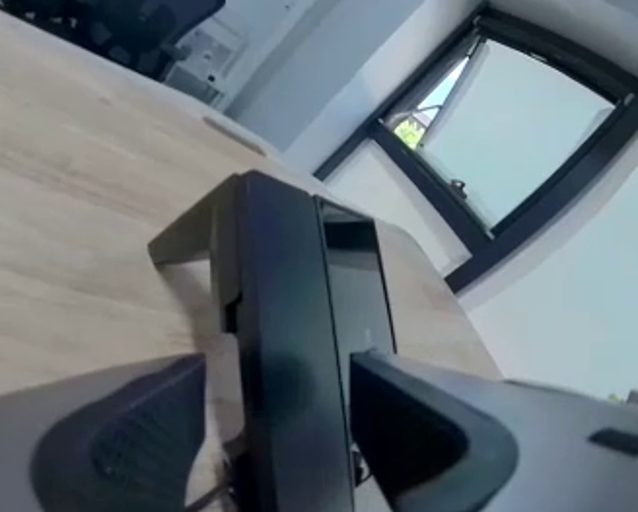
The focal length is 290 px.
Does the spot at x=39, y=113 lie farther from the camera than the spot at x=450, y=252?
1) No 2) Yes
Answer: 1) No
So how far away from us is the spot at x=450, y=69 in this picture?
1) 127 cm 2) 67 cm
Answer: 1) 127 cm
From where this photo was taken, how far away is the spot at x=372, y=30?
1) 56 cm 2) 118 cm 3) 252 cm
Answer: 2) 118 cm
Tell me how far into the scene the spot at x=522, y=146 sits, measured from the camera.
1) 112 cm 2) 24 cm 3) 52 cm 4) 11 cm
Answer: 1) 112 cm
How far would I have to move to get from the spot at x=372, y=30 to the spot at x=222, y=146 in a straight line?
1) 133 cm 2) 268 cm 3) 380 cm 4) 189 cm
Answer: 1) 133 cm
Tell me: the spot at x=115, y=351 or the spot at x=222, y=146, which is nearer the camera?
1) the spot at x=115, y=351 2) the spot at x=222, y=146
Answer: 1) the spot at x=115, y=351
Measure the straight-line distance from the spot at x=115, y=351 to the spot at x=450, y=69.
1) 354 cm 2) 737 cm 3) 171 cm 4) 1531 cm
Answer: 3) 171 cm
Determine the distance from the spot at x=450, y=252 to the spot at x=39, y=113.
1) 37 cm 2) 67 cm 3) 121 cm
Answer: 3) 121 cm
